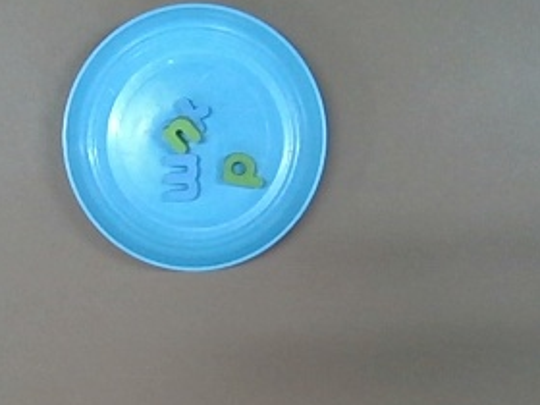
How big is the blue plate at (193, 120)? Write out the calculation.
Physical span ~ 19.8 cm
Edges: (194, 4), (194, 269)
Apparent span = 269 - 4 = 265 px
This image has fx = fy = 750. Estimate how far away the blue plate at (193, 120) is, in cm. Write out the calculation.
Distance = focal length * physical span / apparent span = 750 * 19.8 / 265 = 56.0 cm
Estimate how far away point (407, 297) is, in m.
0.603
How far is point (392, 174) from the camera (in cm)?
58.7
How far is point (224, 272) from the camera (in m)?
0.602
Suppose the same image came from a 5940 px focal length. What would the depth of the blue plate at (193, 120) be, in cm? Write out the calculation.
Distance = focal length * physical span / apparent span = 5940 * 19.8 / 265 = 443.8 cm
